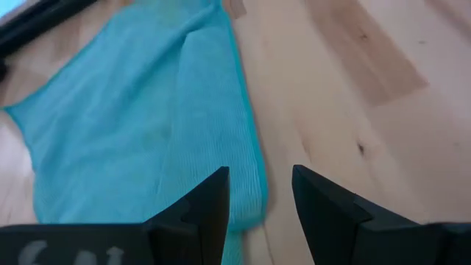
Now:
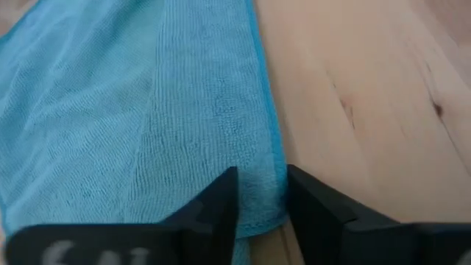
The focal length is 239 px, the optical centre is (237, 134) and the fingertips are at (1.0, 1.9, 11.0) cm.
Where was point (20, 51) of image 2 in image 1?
[58, 101]
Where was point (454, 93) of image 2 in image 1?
[369, 138]
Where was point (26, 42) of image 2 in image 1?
[61, 93]
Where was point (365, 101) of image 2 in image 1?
[317, 142]
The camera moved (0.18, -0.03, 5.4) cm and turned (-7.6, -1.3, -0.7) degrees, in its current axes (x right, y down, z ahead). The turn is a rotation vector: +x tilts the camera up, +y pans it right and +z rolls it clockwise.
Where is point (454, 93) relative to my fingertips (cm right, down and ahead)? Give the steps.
In image 1: (369, 138)
Lens distortion: small
Without the rotation = (369, 138) rotated by (7.6, 1.3, 0.7) degrees = (377, 108)
Disparity in x = 377 − 454 = -77 px
Pixels from centre = 377 − 237 = 140 px
Depth = (focal length × move right − pixels from centre × move ahead) ÷ disparity = (239 × 0.18 − 140 × 5.4) ÷ (-77) = (43.02 − 756) ÷ (-77) = -712.98 ÷ (-77) = 9.3 cm
Right of the camera = (x − centre x) × depth ÷ focal length = (454 − 237) × 9.3 ÷ 239 = 8.4 cm
Down from the camera = (y − centre y) × depth ÷ focal length = (93 − 134) × 9.3 ÷ 239 = -1.6 cm
Offset = (right, down, depth) − fingertips = (8.4, -1.6, 9.3) − (1.0, 1.9, 11.0) = (7.4, -3.5, -1.7) cm
Would the fingertips close on that exact spot? no
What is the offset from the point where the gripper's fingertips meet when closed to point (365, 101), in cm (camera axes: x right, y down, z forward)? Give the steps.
In image 1: (317, 142)
Lens distortion: small
Without the rotation = (317, 142) rotated by (7.6, 1.3, 0.7) degrees = (324, 111)
Disparity in x = 324 − 365 = -41 px
Pixels from centre = 324 − 237 = 87 px
Depth = (focal length × move right − pixels from centre × move ahead) ÷ disparity = (239 × 0.18 − 87 × 5.4) ÷ (-41) = (43.02 − 469.8) ÷ (-41) = -426.78 ÷ (-41) = 10.4 cm
Right of the camera = (x − centre x) × depth ÷ focal length = (365 − 237) × 10.4 ÷ 239 = 5.6 cm
Down from the camera = (y − centre y) × depth ÷ focal length = (101 − 134) × 10.4 ÷ 239 = -1.4 cm
Offset = (right, down, depth) − fingertips = (5.6, -1.4, 10.4) − (1.0, 1.9, 11.0) = (4.6, -3.3, -0.6) cm
Would the fingertips close on that exact spot? no
